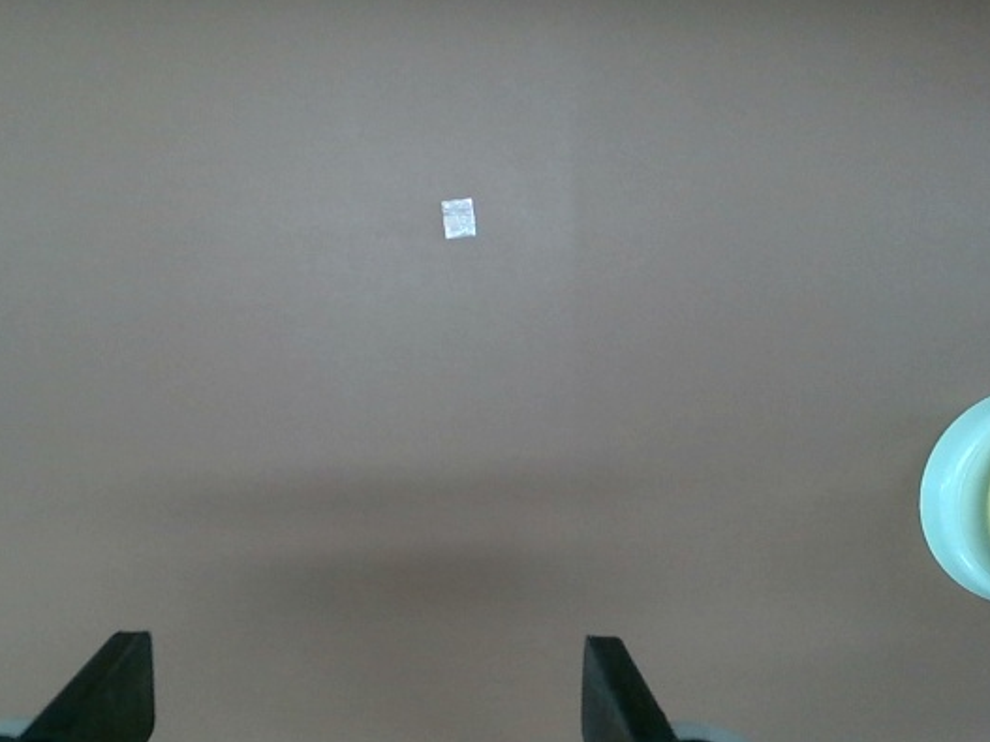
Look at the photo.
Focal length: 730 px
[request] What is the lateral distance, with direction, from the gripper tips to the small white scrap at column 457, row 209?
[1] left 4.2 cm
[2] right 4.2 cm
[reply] [2]
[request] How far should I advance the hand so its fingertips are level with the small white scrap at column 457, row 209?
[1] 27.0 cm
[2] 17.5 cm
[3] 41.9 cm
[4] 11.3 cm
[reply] [3]
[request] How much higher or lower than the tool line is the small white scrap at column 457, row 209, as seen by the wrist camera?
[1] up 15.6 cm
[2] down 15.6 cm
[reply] [1]
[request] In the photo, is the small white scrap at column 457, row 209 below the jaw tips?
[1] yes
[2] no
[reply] [2]
